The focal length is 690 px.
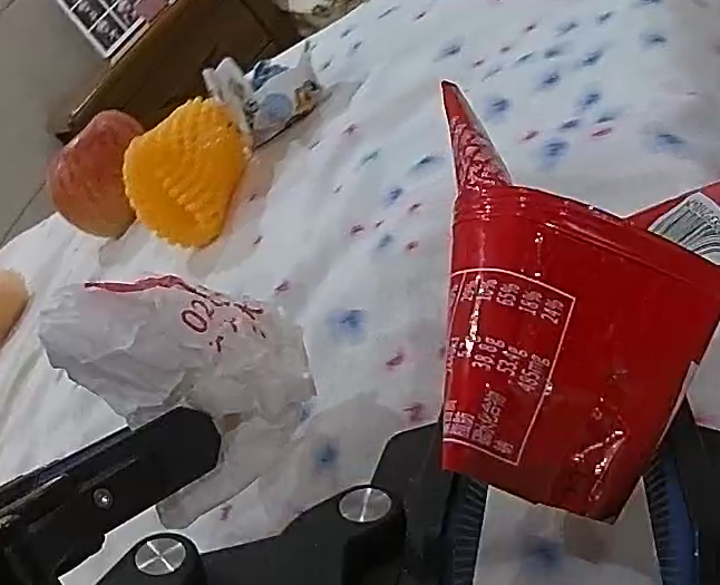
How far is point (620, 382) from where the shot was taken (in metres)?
0.088

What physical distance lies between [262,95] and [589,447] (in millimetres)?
325

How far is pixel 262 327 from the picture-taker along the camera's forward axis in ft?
0.632

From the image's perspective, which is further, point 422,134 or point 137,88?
point 137,88

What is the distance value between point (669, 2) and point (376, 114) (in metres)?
0.147

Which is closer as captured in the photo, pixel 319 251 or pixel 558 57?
pixel 558 57

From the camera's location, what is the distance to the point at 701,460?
0.278ft

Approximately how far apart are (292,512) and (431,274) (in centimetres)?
9.0

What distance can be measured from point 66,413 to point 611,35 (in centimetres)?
35.6

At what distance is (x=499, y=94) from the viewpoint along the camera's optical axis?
266 mm

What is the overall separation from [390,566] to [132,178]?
31.8 centimetres

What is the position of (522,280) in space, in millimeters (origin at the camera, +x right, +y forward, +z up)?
(23, 94, 2)

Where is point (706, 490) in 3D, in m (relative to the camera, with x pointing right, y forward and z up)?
(0.043, 0.079, -0.027)

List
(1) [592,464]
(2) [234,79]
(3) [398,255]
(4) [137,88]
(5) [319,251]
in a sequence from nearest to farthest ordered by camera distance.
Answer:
(1) [592,464] → (3) [398,255] → (5) [319,251] → (2) [234,79] → (4) [137,88]

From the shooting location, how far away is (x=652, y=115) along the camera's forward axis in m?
0.199

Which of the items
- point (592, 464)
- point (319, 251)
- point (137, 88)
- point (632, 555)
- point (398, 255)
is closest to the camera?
point (592, 464)

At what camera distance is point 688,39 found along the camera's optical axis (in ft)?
0.732

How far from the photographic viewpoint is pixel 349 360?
23.3cm

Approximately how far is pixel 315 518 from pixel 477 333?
34 mm

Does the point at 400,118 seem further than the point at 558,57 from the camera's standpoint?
Yes

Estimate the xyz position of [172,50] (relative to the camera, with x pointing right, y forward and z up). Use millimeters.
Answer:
(-435, 1407, 501)

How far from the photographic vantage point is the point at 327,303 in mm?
259

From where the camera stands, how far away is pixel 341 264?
268mm
